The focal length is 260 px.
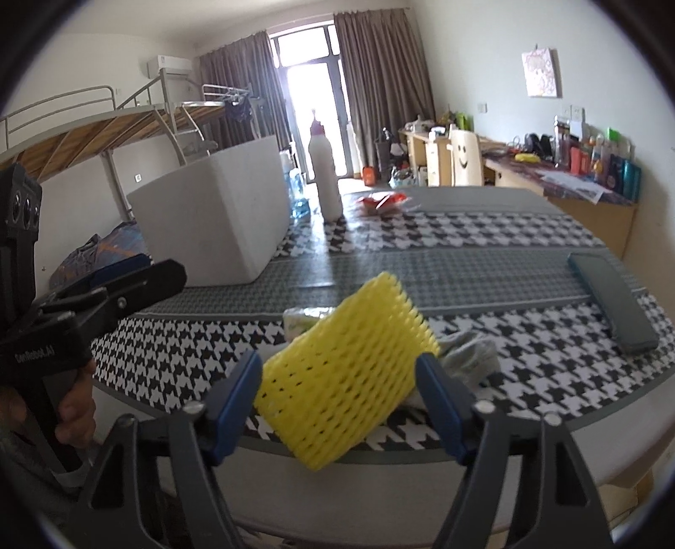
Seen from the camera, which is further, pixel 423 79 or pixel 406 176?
pixel 423 79

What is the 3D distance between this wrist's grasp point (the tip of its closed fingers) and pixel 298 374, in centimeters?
2.3

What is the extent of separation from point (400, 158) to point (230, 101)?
2.105 meters

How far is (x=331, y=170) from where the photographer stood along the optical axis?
0.371 meters

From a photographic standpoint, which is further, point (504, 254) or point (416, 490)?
point (504, 254)

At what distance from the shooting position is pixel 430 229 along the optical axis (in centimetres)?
34.0

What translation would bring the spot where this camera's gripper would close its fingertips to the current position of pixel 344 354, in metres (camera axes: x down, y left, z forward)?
(-0.002, -0.002, 0.000)

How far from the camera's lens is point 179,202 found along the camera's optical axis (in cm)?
23.7

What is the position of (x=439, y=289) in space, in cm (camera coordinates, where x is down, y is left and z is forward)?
(0.2, -9.7, 23.5)

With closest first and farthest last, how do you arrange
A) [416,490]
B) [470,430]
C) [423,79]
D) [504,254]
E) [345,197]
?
[470,430]
[416,490]
[504,254]
[345,197]
[423,79]

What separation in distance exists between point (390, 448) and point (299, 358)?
7.7 cm

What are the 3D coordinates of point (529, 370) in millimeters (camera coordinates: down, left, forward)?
(61, -140, 145)

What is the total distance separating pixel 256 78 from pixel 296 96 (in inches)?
26.58

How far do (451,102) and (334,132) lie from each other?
5.897 ft

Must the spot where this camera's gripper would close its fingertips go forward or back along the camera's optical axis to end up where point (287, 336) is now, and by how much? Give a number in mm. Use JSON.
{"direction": "forward", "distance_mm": 50}

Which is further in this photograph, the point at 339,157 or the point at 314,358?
the point at 339,157

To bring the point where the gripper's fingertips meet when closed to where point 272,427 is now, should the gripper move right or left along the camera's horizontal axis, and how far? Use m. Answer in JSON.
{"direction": "left", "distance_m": 0.034}

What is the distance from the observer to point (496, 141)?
1.454 m

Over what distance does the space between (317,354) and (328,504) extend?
3.46 inches

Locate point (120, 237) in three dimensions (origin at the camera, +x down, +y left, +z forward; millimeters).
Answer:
(-276, 1213, 1034)

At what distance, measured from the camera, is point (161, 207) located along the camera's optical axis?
24.4 centimetres

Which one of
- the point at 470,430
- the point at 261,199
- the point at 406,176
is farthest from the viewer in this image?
the point at 406,176

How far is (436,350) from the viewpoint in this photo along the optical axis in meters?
0.156

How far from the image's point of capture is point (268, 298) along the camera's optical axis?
271 millimetres

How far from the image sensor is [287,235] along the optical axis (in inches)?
15.74

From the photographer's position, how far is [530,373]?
0.468 feet

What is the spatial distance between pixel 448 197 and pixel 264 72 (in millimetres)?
3832
